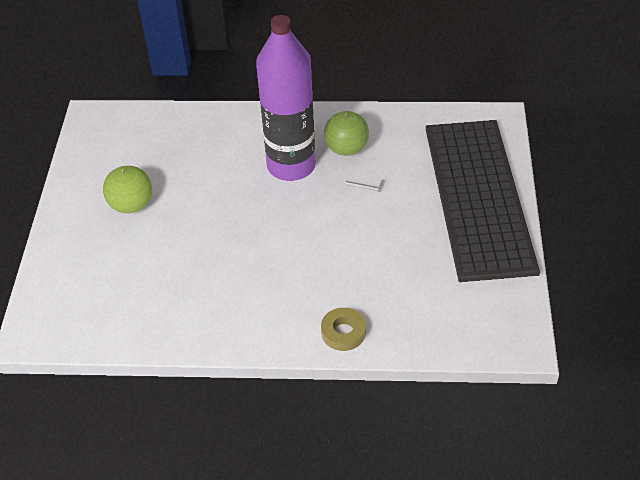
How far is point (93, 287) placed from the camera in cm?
164.4

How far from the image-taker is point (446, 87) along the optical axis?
121.20 inches

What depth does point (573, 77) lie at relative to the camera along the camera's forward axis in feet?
10.14

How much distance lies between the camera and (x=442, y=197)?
1.73m

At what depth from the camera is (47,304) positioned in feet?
5.33

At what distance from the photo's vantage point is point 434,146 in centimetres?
181.1

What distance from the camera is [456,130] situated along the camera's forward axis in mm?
1832

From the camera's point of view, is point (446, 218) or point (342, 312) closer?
point (342, 312)

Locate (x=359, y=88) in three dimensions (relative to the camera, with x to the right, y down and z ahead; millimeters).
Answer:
(120, -460, 3088)

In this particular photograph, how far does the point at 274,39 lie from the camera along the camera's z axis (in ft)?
5.22

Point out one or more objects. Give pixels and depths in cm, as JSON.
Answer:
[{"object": "bottle", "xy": [286, 103], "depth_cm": 165.0}, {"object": "keyboard", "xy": [480, 202], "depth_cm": 171.5}]

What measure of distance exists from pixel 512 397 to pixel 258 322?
97.6 centimetres

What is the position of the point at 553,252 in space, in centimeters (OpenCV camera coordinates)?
(60.6, 3.2, 264.4)

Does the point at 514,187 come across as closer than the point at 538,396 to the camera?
Yes

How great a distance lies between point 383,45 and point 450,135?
1.46m

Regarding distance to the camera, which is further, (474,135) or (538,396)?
(538,396)

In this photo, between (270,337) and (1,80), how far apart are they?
195.2 centimetres

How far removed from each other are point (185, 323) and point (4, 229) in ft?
4.41
